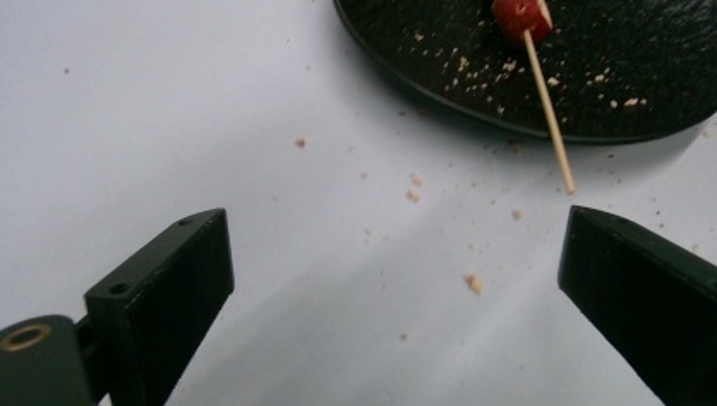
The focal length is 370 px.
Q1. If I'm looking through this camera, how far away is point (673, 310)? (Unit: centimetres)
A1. 6.5 centimetres.

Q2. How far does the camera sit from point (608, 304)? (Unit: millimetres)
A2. It's roughly 79 millimetres from the lens.

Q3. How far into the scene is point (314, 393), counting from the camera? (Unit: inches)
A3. It's about 4.6 inches away.

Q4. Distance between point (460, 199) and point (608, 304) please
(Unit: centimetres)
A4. Around 8.0 centimetres.

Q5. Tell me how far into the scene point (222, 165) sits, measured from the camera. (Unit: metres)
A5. Depth: 0.156 metres.

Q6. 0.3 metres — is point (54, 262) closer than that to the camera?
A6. Yes

